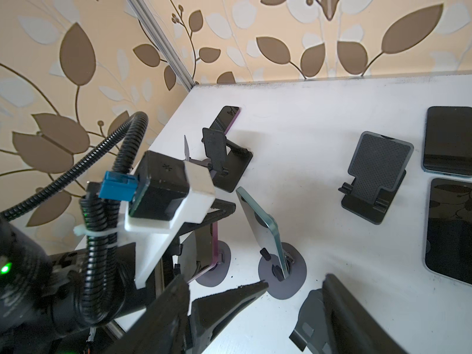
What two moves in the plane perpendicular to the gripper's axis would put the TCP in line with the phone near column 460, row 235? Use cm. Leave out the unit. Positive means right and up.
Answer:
[30.1, -11.9]
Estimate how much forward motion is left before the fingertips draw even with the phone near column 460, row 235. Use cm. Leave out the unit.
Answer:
16.2
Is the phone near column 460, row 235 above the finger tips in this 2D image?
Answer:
yes
